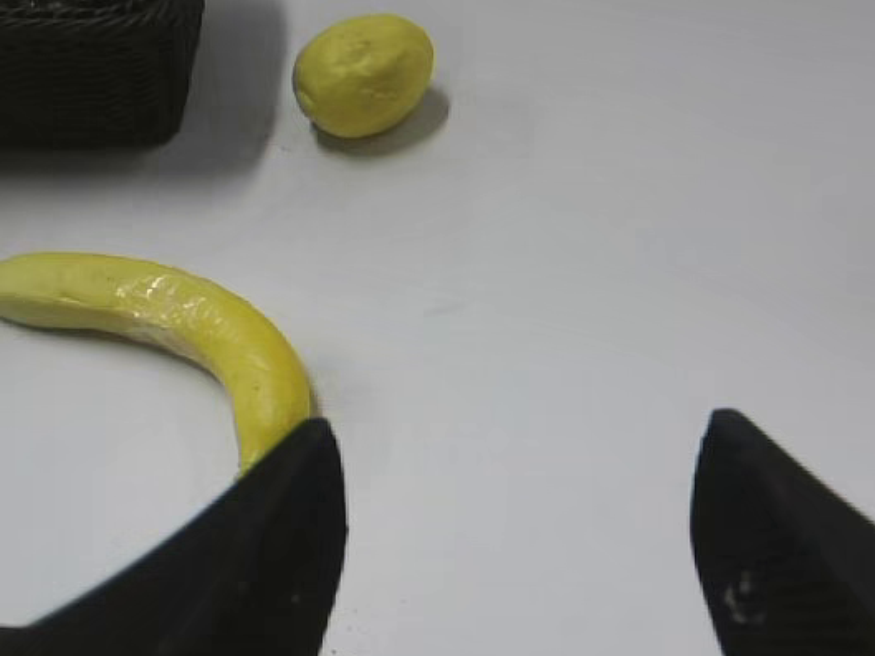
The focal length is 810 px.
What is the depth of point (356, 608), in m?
0.308
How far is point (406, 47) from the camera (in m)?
0.433
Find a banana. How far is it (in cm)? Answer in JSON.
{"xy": [174, 329], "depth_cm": 34.1}
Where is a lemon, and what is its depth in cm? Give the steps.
Location: (363, 73)
Edges: (294, 94), (436, 59)
Apparent size = sqrt((436 - 294)**2 + (94 - 59)**2) = 146 px
Real size ~ 7.8 cm
Distance from the camera = focal length * real size / apparent size = 810 * 7.8 / 146 = 43.3 cm
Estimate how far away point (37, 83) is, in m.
0.401
